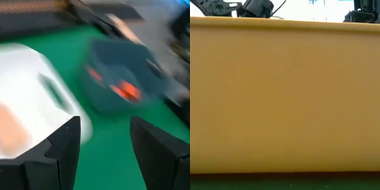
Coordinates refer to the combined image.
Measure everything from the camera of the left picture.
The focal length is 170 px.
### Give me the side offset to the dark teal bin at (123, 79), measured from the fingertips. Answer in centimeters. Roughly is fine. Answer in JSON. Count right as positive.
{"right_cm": 7}

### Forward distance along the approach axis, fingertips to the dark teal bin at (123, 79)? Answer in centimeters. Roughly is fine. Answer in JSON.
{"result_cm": 30}

